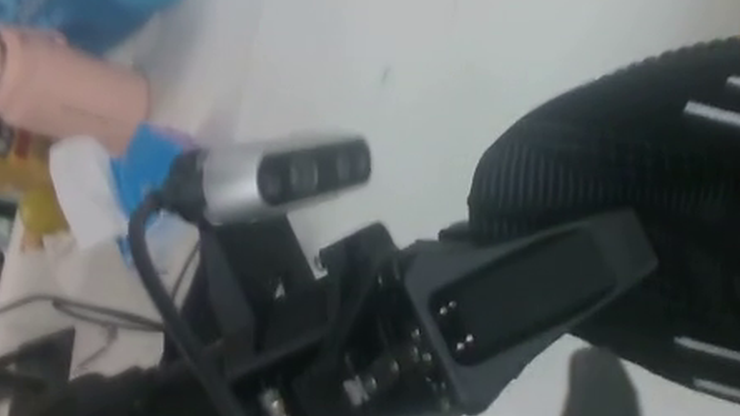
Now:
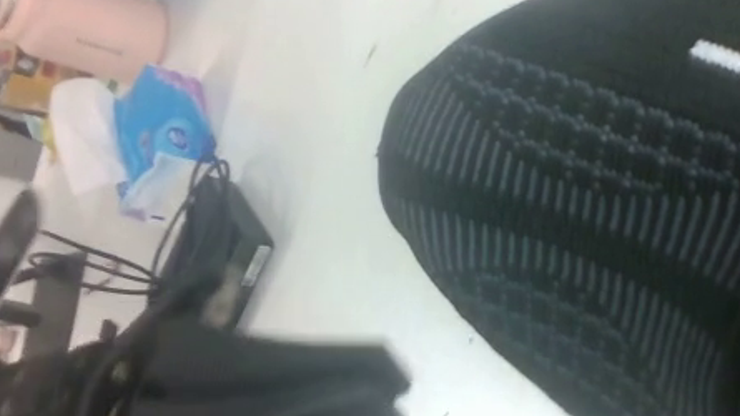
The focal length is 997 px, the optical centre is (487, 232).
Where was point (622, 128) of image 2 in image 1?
moved
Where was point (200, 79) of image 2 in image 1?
[192, 133]
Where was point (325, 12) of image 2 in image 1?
[329, 48]
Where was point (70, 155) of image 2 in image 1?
[75, 213]
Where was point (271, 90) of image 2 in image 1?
[277, 128]
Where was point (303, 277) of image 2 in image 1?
hidden
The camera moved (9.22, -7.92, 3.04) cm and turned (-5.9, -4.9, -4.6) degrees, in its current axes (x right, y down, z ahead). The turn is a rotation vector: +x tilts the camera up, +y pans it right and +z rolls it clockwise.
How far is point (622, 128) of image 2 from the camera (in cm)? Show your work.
Match in image 1: it moved, so can't triangulate
Depth ≈ 14.1 cm
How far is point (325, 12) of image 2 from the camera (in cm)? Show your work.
Match in image 1: (329, 48)
Lens distortion: small
Corrected for the turn = (329, 48) rotated by (5.9, 4.9, 4.6) degrees = (432, -67)
Shift in x = 432 - 325 = 107 px
Pixels from centre = 432 - 487 = -55 px
Depth = (focal length · move right - pixels from centre · move ahead) / shift = (997 · 9.22 - (-55) · 3.04) / 107 = (9192.34 - (-167.2)) / 107 = 9359.54 / 107 = 87.5 cm
